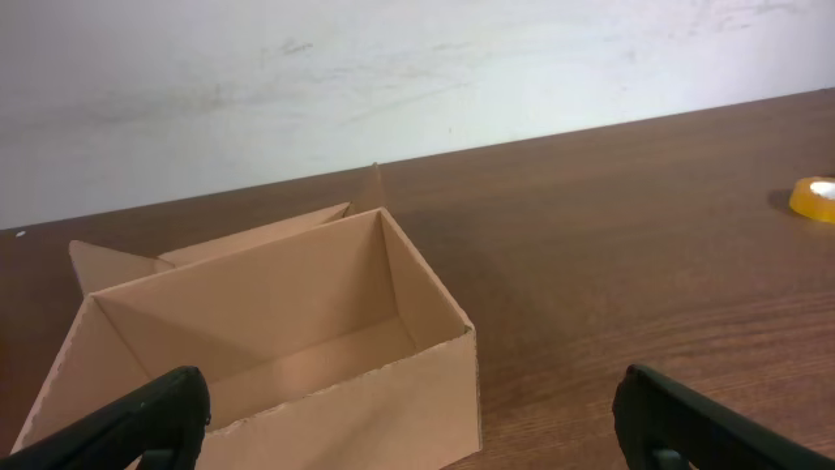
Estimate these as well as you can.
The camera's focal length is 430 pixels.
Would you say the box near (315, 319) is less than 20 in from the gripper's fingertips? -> Yes
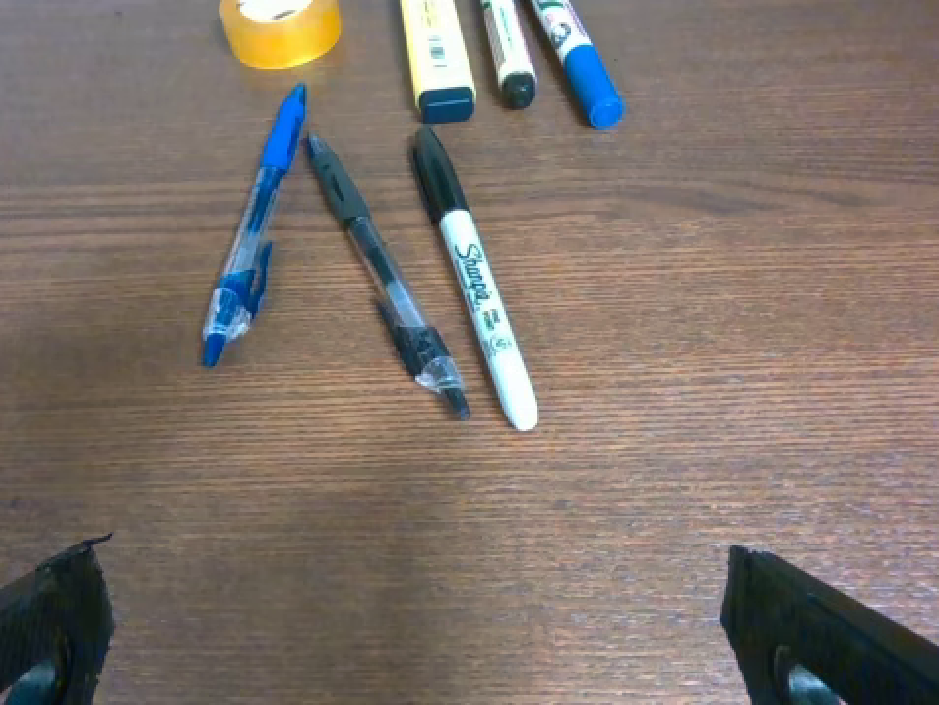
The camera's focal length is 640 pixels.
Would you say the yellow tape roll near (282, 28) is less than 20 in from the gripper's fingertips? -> Yes
